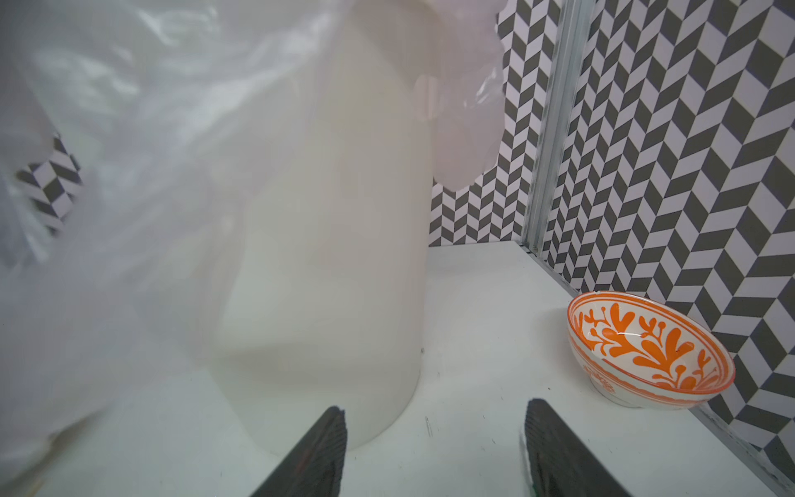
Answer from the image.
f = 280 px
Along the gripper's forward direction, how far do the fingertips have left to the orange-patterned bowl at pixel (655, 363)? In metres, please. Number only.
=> 0.139
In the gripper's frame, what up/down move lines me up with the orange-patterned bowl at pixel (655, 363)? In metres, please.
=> 0.118 down
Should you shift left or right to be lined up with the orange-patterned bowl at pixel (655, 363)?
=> right
